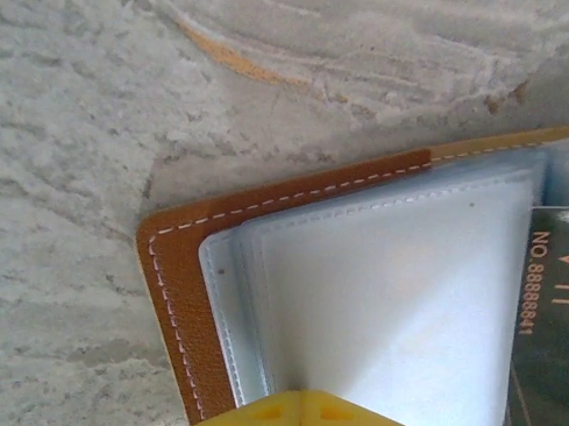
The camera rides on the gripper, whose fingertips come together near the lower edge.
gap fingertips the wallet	31 mm
